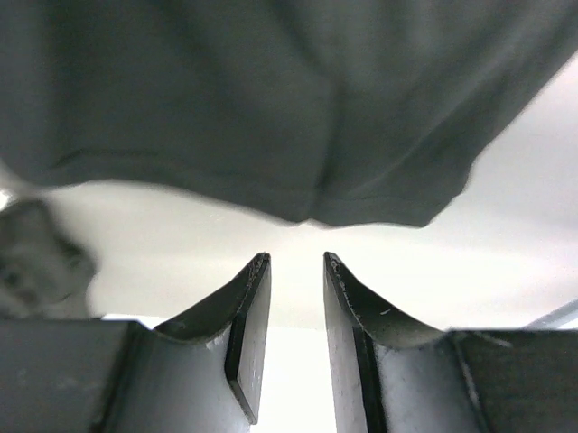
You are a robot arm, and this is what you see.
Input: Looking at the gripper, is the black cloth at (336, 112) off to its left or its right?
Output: right
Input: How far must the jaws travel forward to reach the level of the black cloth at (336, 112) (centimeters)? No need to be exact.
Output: 4
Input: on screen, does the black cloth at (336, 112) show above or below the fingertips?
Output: above
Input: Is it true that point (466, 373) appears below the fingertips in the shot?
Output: yes
